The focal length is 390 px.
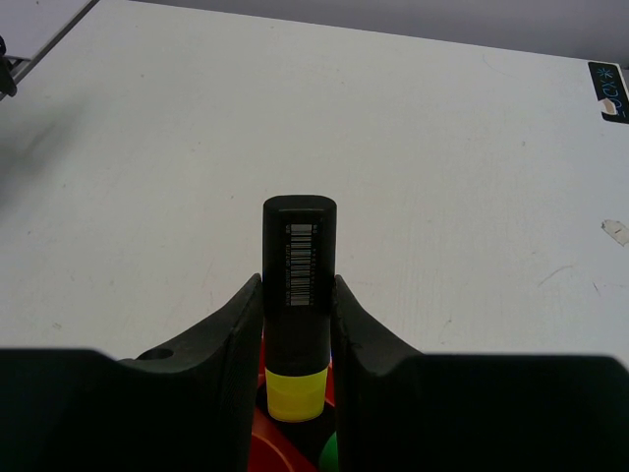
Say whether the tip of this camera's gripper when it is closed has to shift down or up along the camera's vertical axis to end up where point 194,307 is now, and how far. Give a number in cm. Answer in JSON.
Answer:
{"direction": "down", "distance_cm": 3.5}

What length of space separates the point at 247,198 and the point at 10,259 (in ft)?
0.67

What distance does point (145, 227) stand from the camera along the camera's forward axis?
340 millimetres

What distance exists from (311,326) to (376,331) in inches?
2.06

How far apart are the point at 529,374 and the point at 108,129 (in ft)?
1.51

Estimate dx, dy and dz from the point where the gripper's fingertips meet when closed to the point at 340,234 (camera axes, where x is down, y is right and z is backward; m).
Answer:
(-0.023, 0.029, -0.191)

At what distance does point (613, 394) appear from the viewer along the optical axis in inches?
1.23

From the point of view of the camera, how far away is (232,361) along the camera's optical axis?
0.08 meters

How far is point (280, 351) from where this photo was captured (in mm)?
145

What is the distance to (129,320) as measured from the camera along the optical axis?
0.29 m

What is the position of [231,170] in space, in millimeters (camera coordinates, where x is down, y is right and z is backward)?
(-70, -82, -377)

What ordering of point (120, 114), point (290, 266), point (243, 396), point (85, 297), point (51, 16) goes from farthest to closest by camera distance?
point (51, 16), point (120, 114), point (85, 297), point (290, 266), point (243, 396)

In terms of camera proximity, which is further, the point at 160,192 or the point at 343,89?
the point at 343,89

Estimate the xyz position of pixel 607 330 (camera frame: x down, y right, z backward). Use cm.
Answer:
(6.9, 22.8, -29.6)

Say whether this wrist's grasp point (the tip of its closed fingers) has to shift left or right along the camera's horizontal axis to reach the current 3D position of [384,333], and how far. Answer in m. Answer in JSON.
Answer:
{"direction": "right", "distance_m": 0.023}

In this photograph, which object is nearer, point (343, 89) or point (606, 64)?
point (343, 89)

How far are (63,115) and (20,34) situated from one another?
177 mm

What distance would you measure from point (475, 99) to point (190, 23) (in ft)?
1.26

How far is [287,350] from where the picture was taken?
145mm

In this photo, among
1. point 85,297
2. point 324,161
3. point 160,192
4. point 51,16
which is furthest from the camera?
point 51,16

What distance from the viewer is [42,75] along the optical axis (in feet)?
1.48

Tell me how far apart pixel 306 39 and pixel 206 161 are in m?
0.24

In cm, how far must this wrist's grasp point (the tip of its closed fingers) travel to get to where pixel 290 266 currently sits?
2.1

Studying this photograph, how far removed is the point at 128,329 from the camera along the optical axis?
0.29 meters

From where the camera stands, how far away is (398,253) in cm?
33.1

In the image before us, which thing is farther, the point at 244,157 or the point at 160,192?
the point at 244,157

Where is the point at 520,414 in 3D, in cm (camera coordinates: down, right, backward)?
(1.4, 1.6, -3.0)
